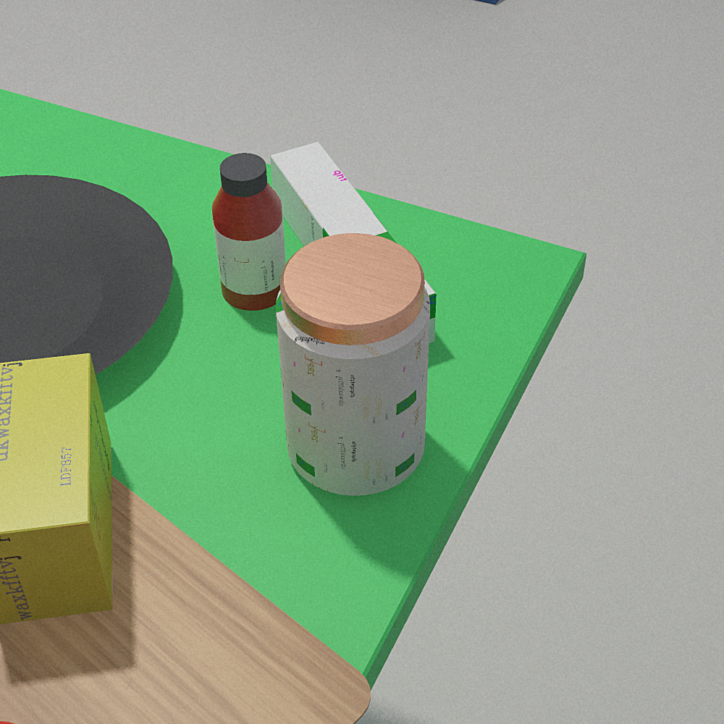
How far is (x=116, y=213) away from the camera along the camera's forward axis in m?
0.911

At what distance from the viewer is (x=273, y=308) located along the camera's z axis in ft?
2.846

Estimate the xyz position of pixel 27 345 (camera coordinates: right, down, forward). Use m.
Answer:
(-0.223, -0.011, 0.835)

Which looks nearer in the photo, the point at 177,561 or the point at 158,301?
the point at 177,561

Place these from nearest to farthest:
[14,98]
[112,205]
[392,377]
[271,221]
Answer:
1. [392,377]
2. [271,221]
3. [112,205]
4. [14,98]

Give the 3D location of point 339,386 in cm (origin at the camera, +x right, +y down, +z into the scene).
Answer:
(-1.2, 1.3, 67.7)

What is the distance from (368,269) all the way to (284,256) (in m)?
0.185

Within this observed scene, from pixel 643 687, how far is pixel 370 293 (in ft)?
2.846

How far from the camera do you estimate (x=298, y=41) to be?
231.6cm

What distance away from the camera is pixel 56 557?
653 millimetres

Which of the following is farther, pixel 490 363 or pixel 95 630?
pixel 490 363

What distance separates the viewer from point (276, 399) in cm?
80.7

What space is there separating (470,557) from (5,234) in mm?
777

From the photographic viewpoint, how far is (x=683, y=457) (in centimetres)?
160.7

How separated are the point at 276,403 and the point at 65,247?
0.219m

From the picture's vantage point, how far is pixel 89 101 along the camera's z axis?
218.6 centimetres

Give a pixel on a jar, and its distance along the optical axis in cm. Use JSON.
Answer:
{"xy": [354, 362], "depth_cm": 66.3}

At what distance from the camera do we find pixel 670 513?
1544mm
